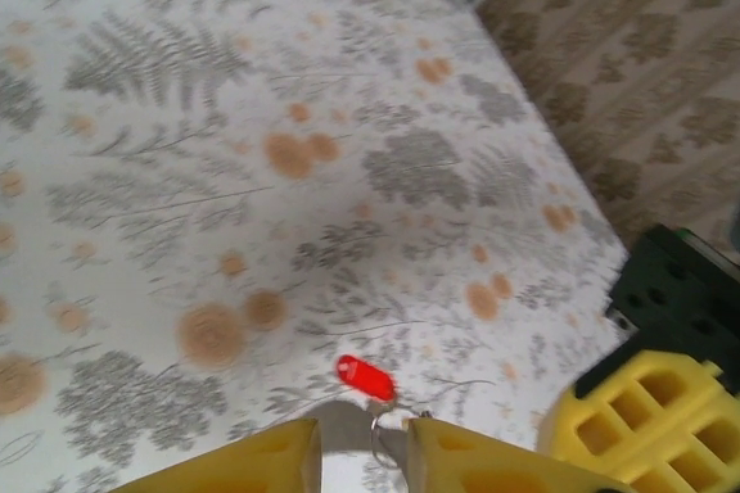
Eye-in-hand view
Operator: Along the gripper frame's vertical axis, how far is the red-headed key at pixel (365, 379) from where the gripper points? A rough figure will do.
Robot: Down: 16 centimeters.
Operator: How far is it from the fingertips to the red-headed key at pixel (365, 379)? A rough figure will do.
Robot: 26 centimeters.
